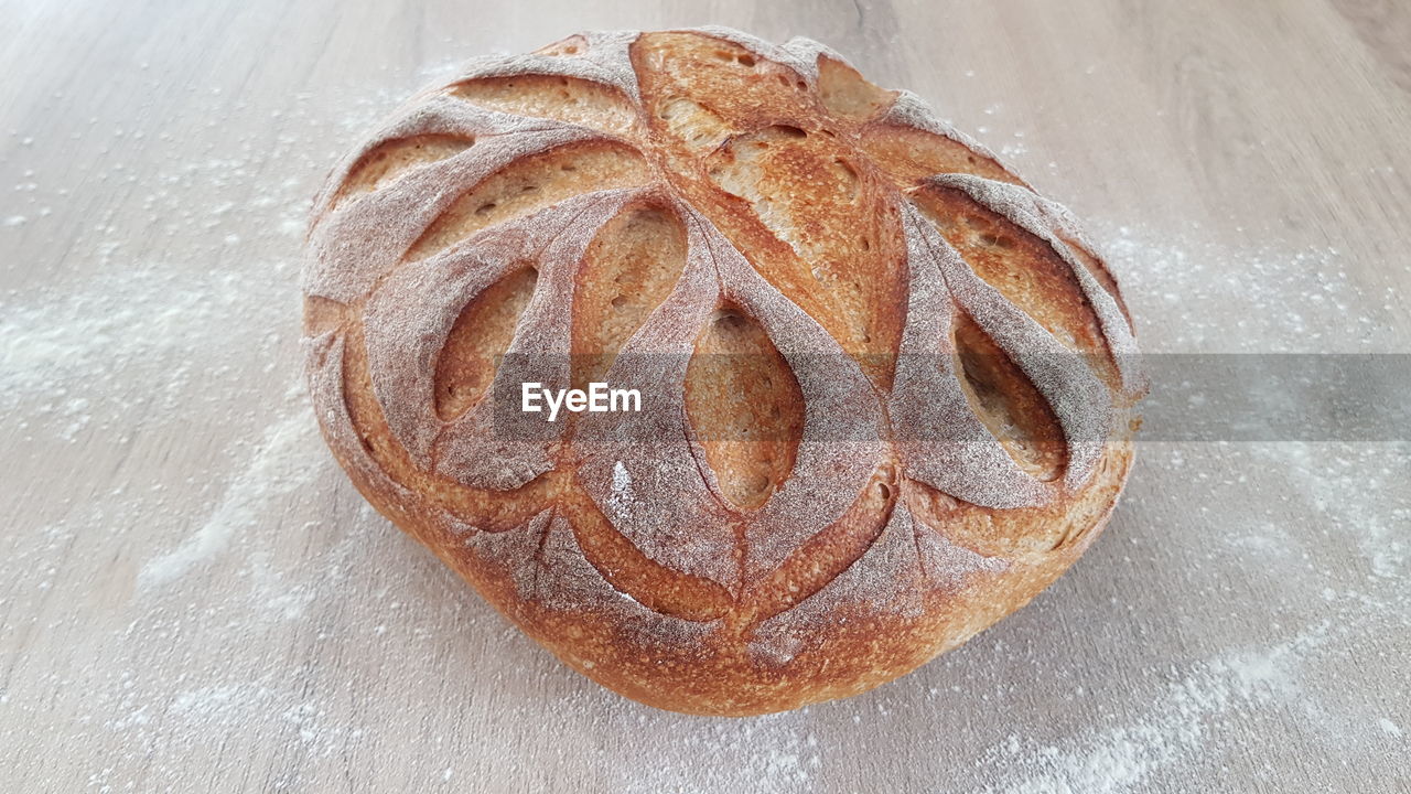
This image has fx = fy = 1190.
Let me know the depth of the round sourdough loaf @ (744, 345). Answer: ~32.9 centimeters
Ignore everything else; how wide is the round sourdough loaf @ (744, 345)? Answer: ~24.0 centimeters
